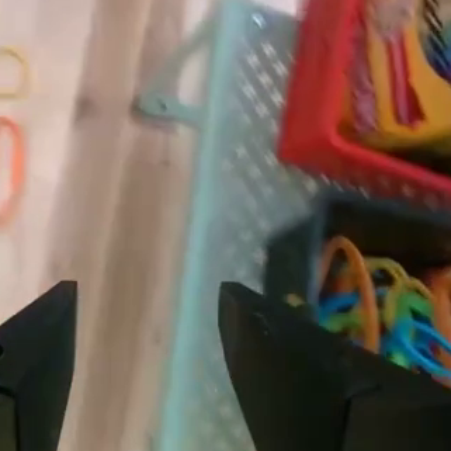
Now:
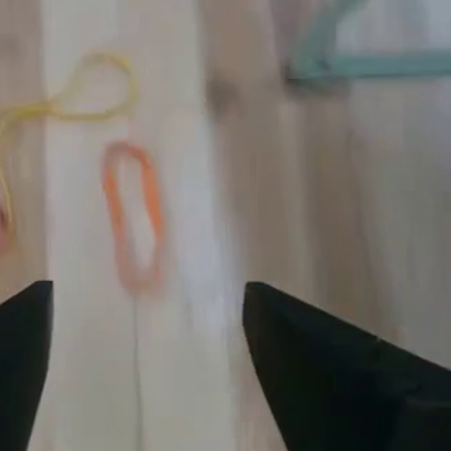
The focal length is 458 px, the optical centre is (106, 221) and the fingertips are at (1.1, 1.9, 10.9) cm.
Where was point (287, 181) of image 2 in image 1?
[113, 178]
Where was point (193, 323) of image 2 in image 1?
[22, 254]
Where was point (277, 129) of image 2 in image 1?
[117, 142]
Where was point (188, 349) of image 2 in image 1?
[14, 270]
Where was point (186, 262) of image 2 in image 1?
[28, 212]
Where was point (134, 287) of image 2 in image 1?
out of view
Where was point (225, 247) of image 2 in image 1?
[57, 209]
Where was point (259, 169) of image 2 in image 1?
[96, 164]
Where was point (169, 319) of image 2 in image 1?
[6, 248]
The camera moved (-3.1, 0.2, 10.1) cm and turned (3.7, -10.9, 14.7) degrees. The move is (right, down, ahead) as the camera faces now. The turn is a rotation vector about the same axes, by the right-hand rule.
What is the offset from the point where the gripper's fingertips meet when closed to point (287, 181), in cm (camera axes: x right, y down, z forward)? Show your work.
Same point in image 1: (113, 178)
Lens distortion: small
With the camera's turn undone = (113, 178) rotated by (-3.7, 10.9, -14.7) degrees = (193, 195)
Shift in x = 193 − 287 = -94 px
Pixels from centre = 193 − 106 = 87 px
Depth = (focal length × move right − pixels from centre × move ahead) ÷ shift = (458 × (-3.1) − 87 × 10.1) ÷ (-94) = (-1419.8 − 878.7) ÷ (-94) = -2298.5 ÷ (-94) = 24.5 cm
Right of the camera = (x − centre x) × depth ÷ focal length = (287 − 106) × 24.5 ÷ 458 = 9.7 cm
Down from the camera = (y − centre y) × depth ÷ focal length = (181 − 221) × 24.5 ÷ 458 = -2.1 cm
From the fingertips = (right, down, depth) − fingertips = (9.7, -2.1, 24.5) − (1.1, 1.9, 10.9) = (8.6, -4.0, 13.6) cm
Would closing now pinch that exact spot? no
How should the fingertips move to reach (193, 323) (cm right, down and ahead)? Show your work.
Same point in image 1: (22, 254)
Lens distortion: small
With the camera's turn undone = (22, 254) rotated by (-3.7, 10.9, -14.7) degrees = (124, 292)
Shift in x = 124 − 193 = -69 px
Pixels from centre = 124 − 106 = 18 px
Depth = (focal length × move right − pixels from centre × move ahead) ÷ shift = (458 × (-3.1) − 18 × 10.1) ÷ (-69) = (-1419.8 − 181.8) ÷ (-69) = -1601.6 ÷ (-69) = 23.2 cm
Right of the camera = (x − centre x) × depth ÷ focal length = (193 − 106) × 23.2 ÷ 458 = 4.4 cm
Down from the camera = (y − centre y) × depth ÷ focal length = (323 − 221) × 23.2 ÷ 458 = 5.2 cm
From the fingertips = (right, down, depth) − fingertips = (4.4, 5.2, 23.2) − (1.1, 1.9, 10.9) = (3.3, 3.3, 12.3) cm
Would closing now pinch that exact spot? no
